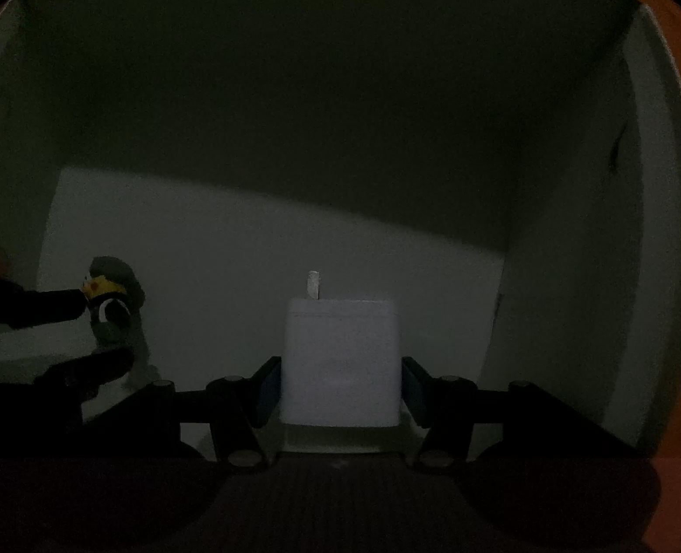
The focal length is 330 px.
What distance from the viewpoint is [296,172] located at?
0.184 m

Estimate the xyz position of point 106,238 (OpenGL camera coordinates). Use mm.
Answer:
(-167, 29, -190)

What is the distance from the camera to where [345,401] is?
0.118 meters

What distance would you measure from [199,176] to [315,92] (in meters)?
0.090

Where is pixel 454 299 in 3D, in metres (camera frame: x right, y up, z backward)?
(0.065, -0.013, -0.179)

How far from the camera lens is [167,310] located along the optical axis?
18.7 cm

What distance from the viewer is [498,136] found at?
17.9 cm

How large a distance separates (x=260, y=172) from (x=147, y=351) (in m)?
0.138

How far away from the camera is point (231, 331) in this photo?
184mm

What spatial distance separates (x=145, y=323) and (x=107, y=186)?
0.351 feet

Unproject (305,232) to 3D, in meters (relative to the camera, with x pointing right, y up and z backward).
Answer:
(-0.020, 0.025, -0.183)

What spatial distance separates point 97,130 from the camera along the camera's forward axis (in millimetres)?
191

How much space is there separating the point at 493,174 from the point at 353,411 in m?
0.158

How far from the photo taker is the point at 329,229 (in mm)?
182

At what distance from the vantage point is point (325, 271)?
182 mm

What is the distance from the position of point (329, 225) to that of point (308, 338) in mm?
75

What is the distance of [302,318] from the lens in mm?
135

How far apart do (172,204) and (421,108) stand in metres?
0.166
